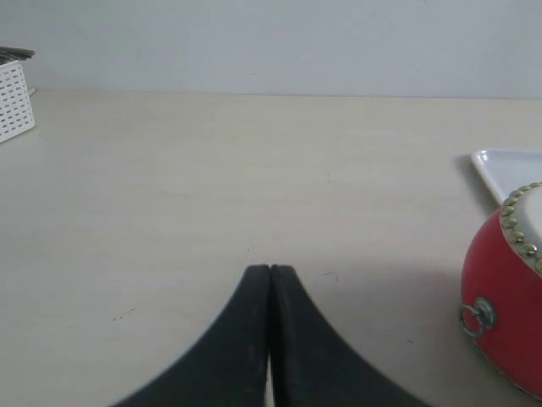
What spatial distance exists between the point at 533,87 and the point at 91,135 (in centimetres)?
66.7

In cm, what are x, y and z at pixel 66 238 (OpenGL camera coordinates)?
(-18.8, -5.0, -38.9)

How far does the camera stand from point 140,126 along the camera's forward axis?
0.573 m

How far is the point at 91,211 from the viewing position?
0.421m

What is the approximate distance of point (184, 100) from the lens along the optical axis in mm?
647

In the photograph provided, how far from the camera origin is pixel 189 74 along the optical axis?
65.5 centimetres

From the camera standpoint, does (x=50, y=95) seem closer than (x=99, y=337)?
No

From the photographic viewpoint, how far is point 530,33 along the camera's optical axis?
2.017ft

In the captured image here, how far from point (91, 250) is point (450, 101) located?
0.561 meters

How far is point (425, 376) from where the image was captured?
28.6cm

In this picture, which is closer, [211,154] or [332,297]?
[332,297]

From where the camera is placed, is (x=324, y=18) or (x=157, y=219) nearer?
(x=157, y=219)

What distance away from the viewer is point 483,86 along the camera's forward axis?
2.185 feet

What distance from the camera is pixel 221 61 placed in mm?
643

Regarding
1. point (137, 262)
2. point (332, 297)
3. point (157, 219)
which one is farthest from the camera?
point (157, 219)

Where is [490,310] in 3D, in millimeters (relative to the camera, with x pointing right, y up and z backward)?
(136, -78, -260)

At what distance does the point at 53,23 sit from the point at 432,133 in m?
0.561

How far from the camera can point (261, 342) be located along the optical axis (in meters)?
0.079

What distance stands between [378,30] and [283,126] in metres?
0.204

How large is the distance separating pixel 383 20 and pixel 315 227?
14.27 inches

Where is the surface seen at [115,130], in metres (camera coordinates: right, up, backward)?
(-0.206, 0.073, -0.562)

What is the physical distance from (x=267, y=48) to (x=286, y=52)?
1.19 inches

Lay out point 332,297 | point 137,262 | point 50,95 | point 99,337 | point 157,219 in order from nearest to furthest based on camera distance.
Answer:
1. point 99,337
2. point 332,297
3. point 137,262
4. point 157,219
5. point 50,95
